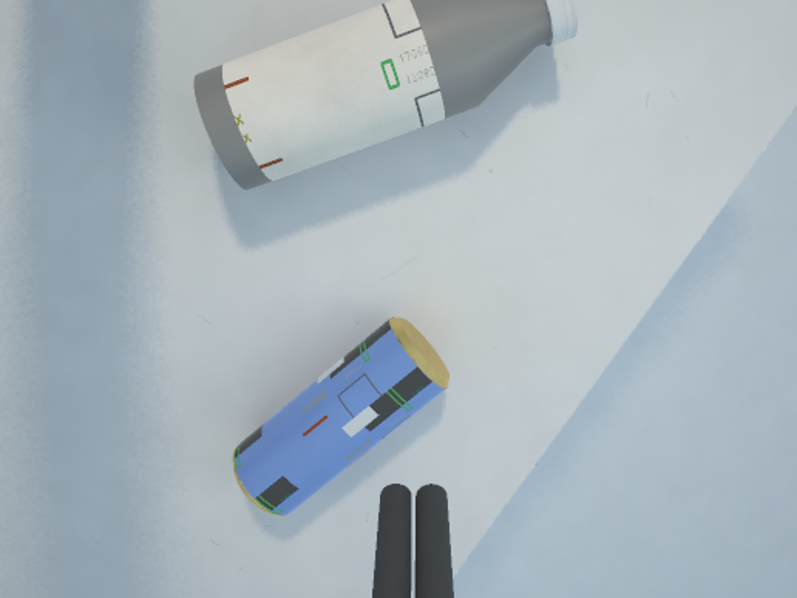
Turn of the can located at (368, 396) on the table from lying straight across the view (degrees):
41
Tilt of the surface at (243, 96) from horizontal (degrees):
18
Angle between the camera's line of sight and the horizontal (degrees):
76
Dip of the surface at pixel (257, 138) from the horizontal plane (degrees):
19
